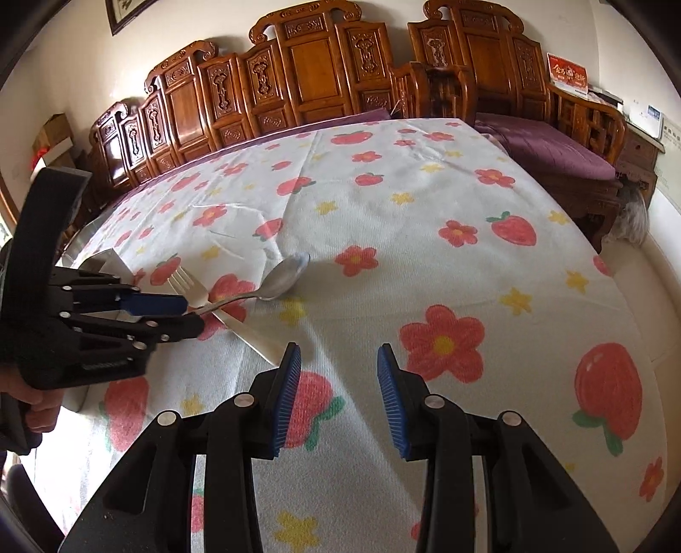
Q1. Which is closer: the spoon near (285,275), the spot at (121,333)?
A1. the spot at (121,333)

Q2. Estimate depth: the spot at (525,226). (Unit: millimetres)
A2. 203mm

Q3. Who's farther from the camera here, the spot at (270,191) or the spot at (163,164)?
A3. the spot at (163,164)

